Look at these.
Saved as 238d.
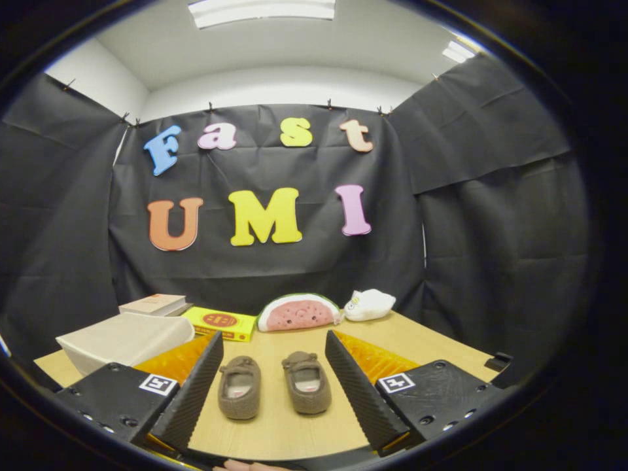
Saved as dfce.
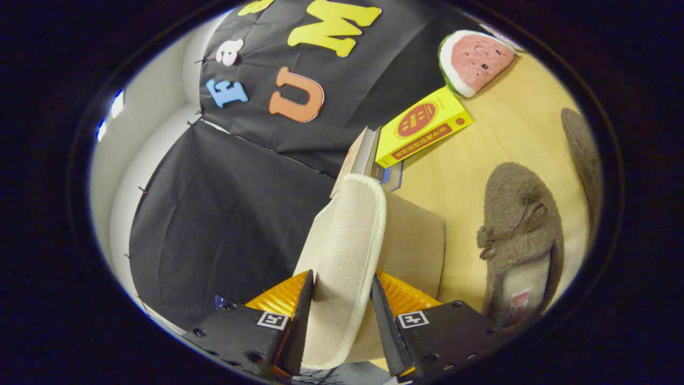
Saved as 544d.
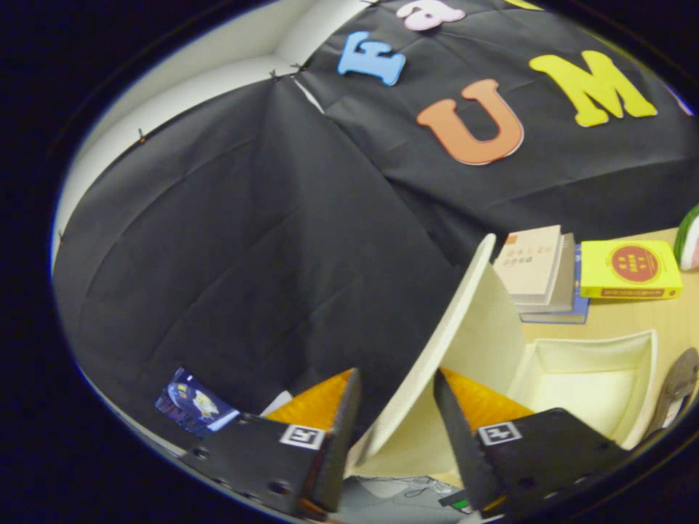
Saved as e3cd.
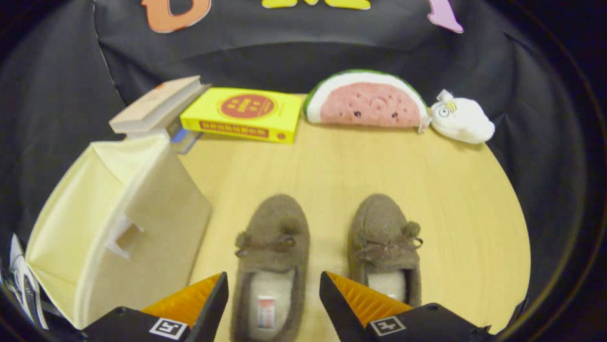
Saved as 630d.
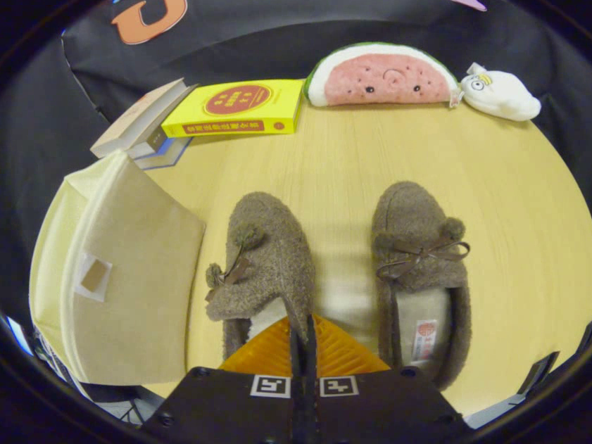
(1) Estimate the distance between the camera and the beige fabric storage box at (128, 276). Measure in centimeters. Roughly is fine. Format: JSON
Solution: {"estimate_cm": 16}
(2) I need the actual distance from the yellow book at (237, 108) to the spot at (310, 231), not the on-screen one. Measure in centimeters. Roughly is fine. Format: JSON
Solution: {"estimate_cm": 30}
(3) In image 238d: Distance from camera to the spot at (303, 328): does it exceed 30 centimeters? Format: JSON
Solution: {"estimate": true}
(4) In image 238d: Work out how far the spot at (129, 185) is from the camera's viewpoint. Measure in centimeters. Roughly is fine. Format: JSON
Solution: {"estimate_cm": 89}
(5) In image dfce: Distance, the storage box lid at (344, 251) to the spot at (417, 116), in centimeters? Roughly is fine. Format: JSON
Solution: {"estimate_cm": 41}
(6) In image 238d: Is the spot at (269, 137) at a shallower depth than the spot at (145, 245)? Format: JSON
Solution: {"estimate": false}
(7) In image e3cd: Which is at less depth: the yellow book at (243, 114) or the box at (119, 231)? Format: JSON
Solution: {"estimate": "box"}
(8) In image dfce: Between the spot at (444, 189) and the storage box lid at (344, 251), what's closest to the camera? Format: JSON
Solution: {"estimate": "storage box lid at (344, 251)"}
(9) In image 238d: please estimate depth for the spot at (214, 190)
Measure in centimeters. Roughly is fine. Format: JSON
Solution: {"estimate_cm": 103}
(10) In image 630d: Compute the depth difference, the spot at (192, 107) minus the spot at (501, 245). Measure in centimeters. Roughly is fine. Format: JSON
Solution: {"estimate_cm": 18}
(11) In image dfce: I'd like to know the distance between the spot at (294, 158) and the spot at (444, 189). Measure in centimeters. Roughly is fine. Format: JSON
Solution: {"estimate_cm": 100}
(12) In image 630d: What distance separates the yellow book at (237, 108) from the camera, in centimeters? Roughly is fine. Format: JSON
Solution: {"estimate_cm": 36}
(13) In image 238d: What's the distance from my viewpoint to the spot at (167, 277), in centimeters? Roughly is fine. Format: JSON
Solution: {"estimate_cm": 89}
